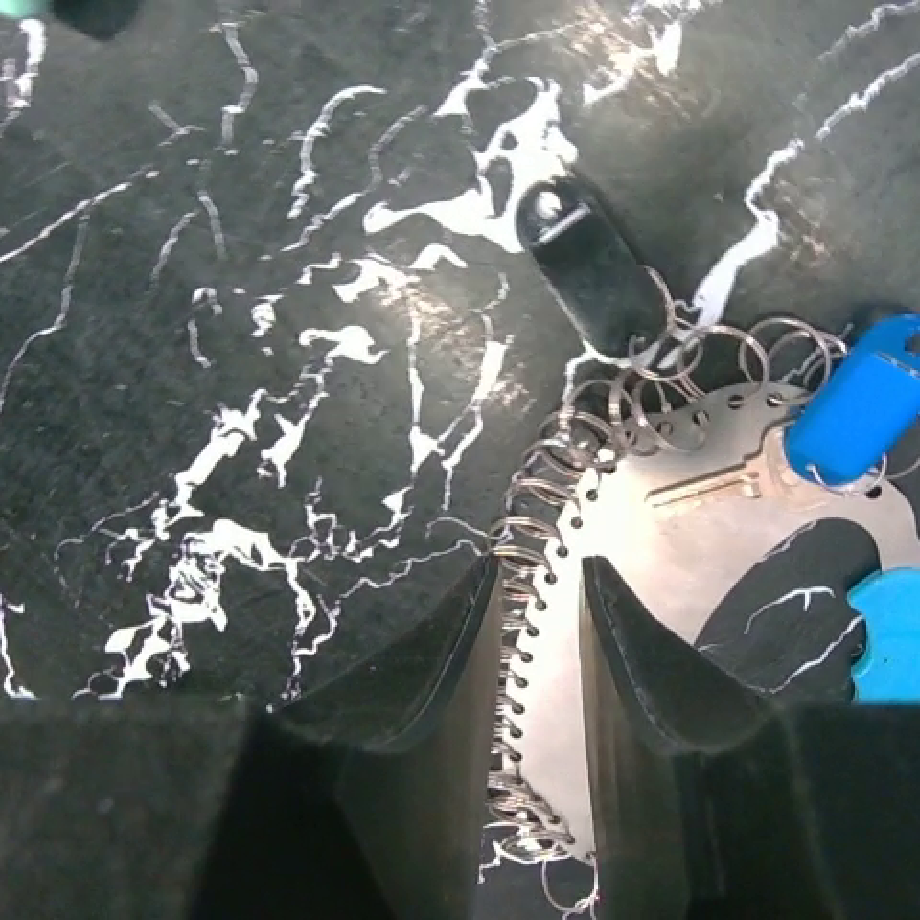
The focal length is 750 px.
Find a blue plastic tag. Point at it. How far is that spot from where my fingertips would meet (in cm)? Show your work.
Where the fingertips would meet: pixel (537, 567), depth ~ 14.9 cm
Blue plastic tag: pixel (903, 359), depth ~ 16.9 cm
Forward = object depth - fingertip depth = 16.9 - 14.9 = 2.0 cm
Right of the fingertips ~ 8.3 cm
Down from the fingertips ~ -4.4 cm
Straight-line distance = sqrt(forward**2 + right**2 + down**2) = sqrt(2.0**2 + 8.3**2 + (-4.4)**2) = 9.6 cm
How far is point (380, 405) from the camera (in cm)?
21.2
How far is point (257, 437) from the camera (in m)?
0.22
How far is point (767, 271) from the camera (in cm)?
18.3
